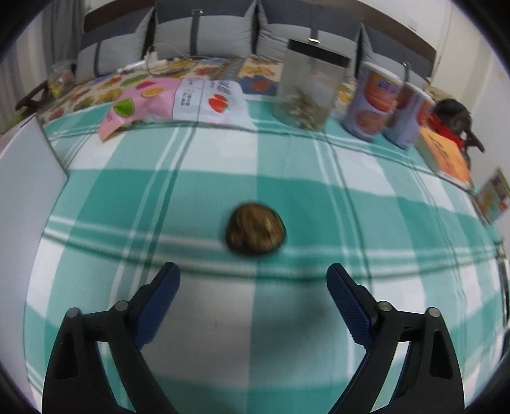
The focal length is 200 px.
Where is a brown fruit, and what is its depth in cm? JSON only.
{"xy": [255, 232], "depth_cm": 12.5}
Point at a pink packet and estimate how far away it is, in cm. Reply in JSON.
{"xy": [140, 105], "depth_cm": 19.2}
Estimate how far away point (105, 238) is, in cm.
13.0
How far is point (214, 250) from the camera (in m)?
0.137
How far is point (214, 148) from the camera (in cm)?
20.2
